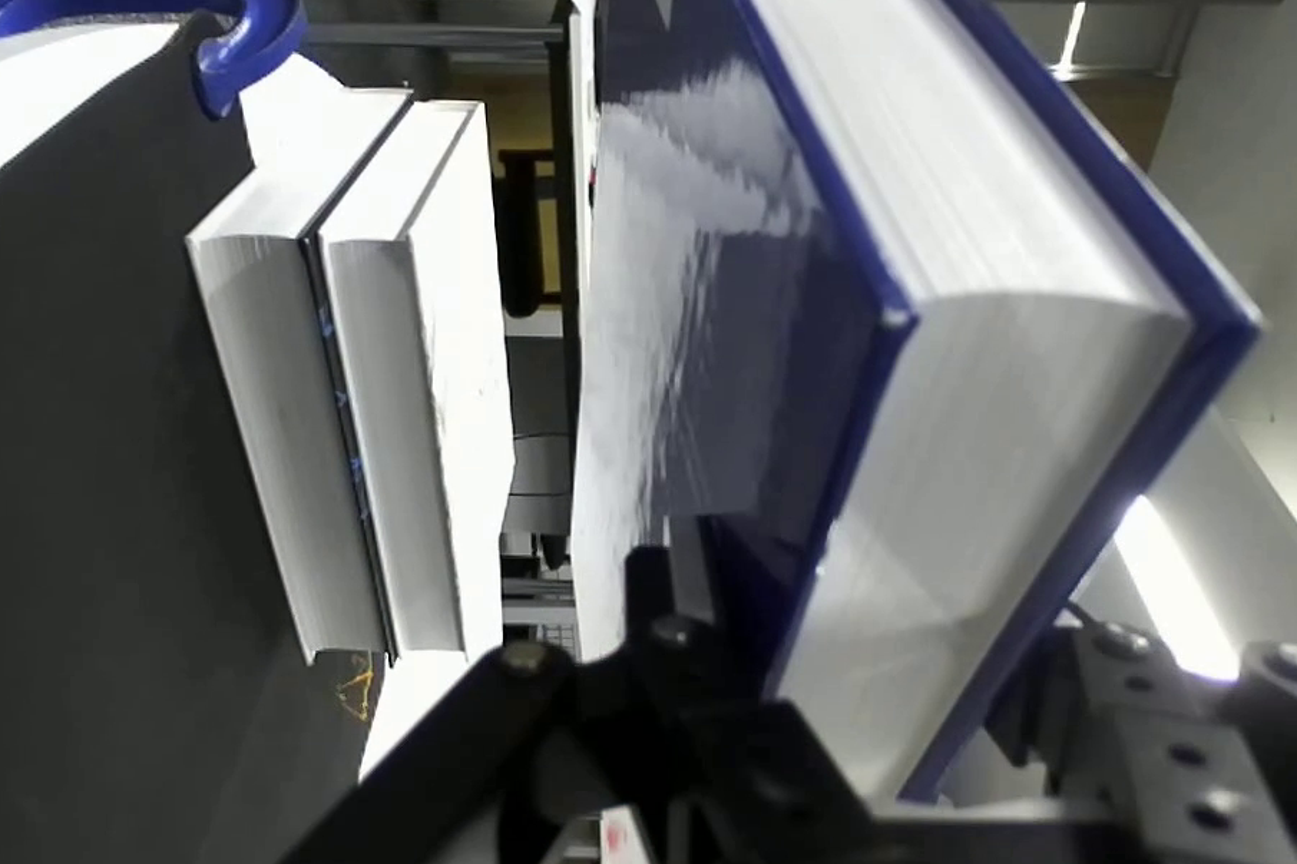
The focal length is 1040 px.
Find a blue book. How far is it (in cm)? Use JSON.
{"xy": [920, 327], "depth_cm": 9.1}
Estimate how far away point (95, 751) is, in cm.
34.1
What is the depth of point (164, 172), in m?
0.370
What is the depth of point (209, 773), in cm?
42.5
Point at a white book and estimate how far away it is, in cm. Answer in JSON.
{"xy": [404, 234], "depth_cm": 38.6}
